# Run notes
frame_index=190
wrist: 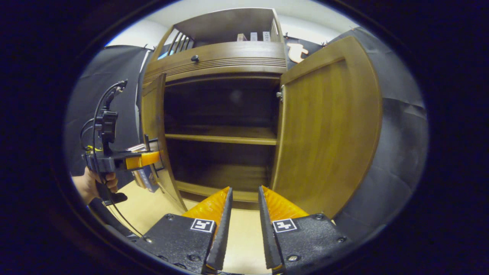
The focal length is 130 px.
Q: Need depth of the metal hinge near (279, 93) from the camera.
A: The camera sees the metal hinge near (279, 93) at a depth of 12.1 inches.
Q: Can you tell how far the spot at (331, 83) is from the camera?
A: The spot at (331, 83) is at a depth of 4.6 inches.
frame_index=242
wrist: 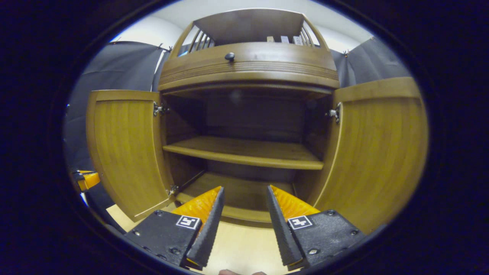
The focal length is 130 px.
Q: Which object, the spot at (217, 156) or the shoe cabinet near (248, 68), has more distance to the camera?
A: In this photo, of the spot at (217, 156) and the shoe cabinet near (248, 68), the more distant one is the spot at (217, 156).
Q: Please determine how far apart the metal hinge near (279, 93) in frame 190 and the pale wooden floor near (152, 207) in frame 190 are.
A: Measured point to point, the metal hinge near (279, 93) in frame 190 and the pale wooden floor near (152, 207) in frame 190 are 32.8 inches apart.
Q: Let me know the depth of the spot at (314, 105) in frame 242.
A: The spot at (314, 105) in frame 242 has a depth from the camera of 15.1 inches.
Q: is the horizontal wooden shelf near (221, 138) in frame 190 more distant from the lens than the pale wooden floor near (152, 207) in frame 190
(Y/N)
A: N
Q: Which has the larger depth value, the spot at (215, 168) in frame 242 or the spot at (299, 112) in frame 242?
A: As for the spot at (215, 168) in frame 242 and the spot at (299, 112) in frame 242, the farther away is the spot at (215, 168) in frame 242.
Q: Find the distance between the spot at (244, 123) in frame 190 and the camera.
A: The estimated depth of the spot at (244, 123) in frame 190 from the camera is 24.8 inches.
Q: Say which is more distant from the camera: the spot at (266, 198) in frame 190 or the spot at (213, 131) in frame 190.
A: Of the spot at (266, 198) in frame 190 and the spot at (213, 131) in frame 190, the more remote from the camera is the spot at (213, 131) in frame 190.
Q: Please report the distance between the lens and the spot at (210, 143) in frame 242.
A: Measured from the camera, the spot at (210, 143) in frame 242 is 17.4 inches away.
